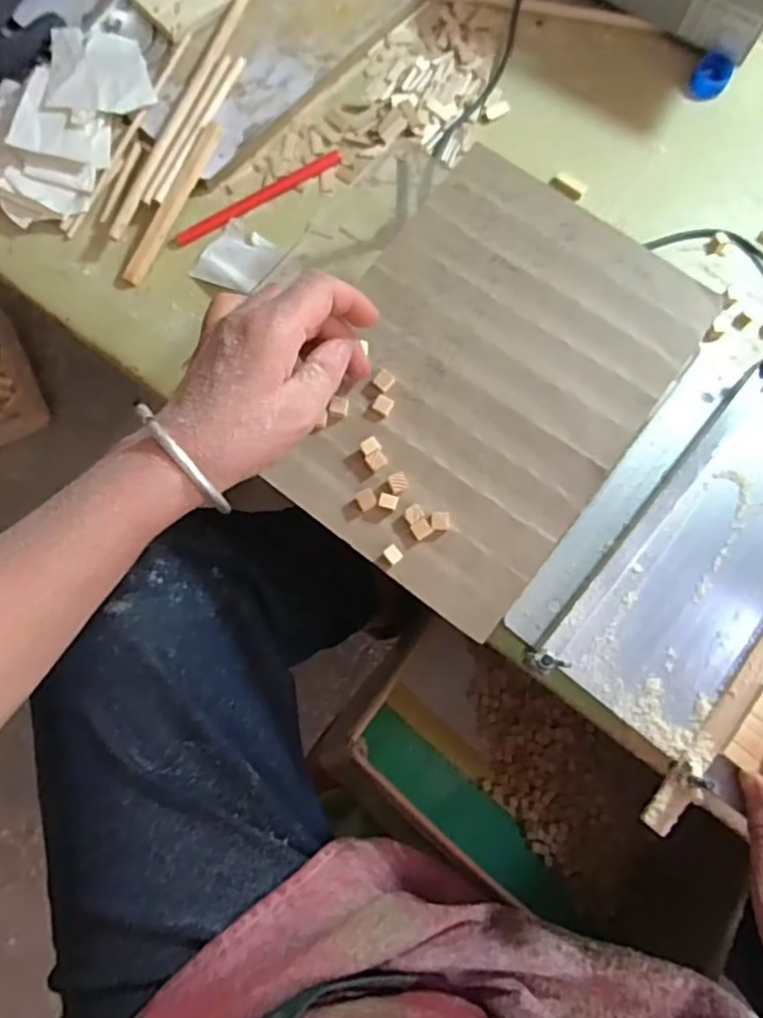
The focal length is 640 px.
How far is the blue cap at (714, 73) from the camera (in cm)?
56.4
